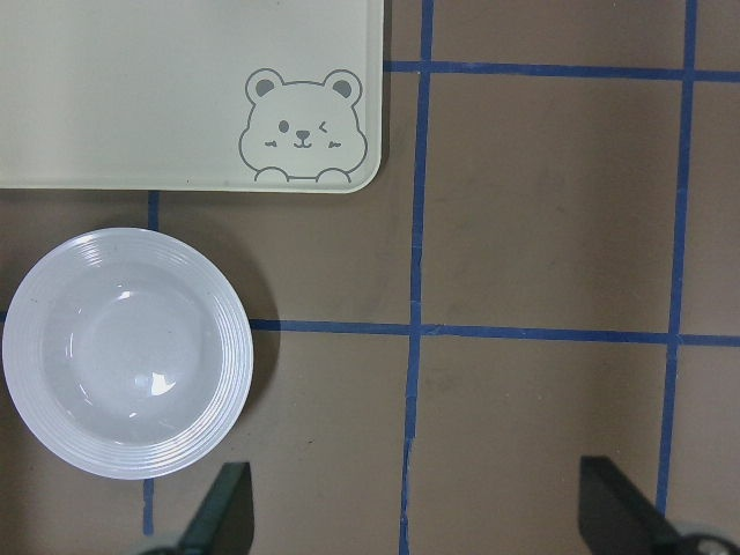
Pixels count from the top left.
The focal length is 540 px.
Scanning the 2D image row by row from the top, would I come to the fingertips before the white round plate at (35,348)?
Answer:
no
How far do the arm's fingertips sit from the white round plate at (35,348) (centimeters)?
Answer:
roughly 44.5 cm
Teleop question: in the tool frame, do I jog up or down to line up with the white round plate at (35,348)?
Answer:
down
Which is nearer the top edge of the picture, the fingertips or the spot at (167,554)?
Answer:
the fingertips
